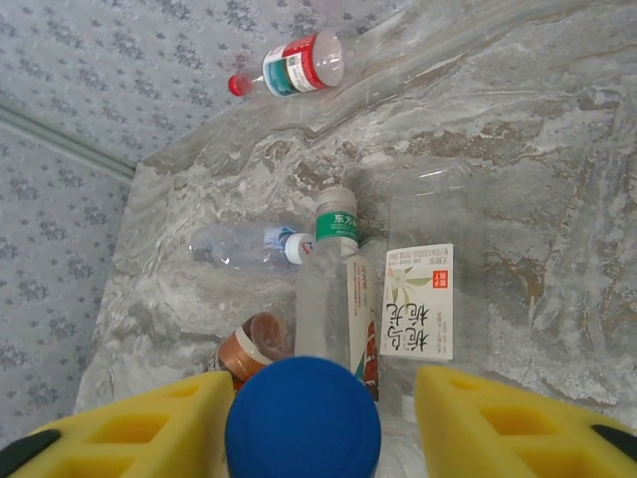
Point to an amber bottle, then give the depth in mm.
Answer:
(249, 349), 351 mm

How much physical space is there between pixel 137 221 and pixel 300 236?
472mm

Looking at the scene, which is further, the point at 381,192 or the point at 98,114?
the point at 98,114

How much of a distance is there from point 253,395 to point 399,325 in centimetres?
21.5

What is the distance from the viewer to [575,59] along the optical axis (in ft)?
1.04

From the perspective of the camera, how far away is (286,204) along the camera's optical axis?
48.2 cm

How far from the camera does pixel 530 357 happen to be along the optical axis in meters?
0.27

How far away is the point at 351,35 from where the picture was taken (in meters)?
0.51

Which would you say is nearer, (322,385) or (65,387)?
(322,385)

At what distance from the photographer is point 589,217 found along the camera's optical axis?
27.3 centimetres

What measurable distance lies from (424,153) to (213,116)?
461mm

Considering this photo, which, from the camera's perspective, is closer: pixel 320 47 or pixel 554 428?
pixel 554 428

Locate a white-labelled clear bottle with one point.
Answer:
[423, 289]

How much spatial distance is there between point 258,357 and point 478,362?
184 mm

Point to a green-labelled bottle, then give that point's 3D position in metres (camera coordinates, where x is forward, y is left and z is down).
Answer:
(333, 269), at (0.328, -0.012, 0.025)

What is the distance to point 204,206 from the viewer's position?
60.0cm

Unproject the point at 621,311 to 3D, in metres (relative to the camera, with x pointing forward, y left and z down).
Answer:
(0.245, -0.193, 0.046)

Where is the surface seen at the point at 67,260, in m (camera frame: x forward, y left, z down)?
(0.744, 0.488, 0.040)

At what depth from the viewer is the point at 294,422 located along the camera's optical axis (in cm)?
7.9

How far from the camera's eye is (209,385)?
8.0cm

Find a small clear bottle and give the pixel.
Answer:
(244, 247)
